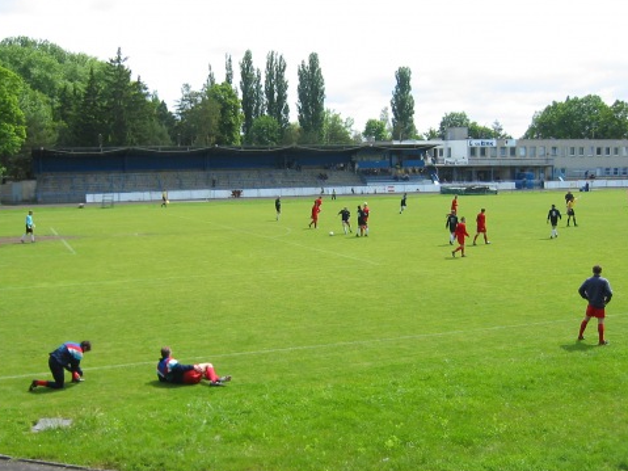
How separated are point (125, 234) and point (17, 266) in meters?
15.5

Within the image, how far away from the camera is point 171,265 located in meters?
30.5

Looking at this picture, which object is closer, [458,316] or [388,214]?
[458,316]

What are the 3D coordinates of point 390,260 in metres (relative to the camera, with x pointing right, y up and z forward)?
(3.22, -1.06, 30.58)

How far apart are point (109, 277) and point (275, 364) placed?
47.8 ft

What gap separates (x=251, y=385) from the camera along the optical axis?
1311cm

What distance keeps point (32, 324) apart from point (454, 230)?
20683 mm

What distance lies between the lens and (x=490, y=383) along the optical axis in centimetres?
1241

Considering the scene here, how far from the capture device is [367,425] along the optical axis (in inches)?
426

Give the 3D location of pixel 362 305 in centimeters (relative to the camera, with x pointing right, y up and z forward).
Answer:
(140, -202, 2085)

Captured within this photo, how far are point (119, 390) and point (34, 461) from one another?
327cm

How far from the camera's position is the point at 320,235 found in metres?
42.5

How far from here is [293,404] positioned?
457 inches

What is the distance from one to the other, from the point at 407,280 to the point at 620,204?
1959 inches

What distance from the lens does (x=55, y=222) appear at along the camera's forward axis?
5869cm

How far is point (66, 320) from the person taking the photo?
760 inches

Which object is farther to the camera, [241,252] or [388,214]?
[388,214]

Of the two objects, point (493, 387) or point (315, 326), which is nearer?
point (493, 387)

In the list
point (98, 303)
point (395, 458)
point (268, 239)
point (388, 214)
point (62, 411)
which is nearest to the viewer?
point (395, 458)

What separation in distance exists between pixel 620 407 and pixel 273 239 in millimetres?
30212

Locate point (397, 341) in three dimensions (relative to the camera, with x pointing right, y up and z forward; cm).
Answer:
(190, -242, 1633)

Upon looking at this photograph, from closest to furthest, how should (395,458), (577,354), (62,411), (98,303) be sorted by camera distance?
(395,458) < (62,411) < (577,354) < (98,303)

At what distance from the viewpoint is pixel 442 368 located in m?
13.7
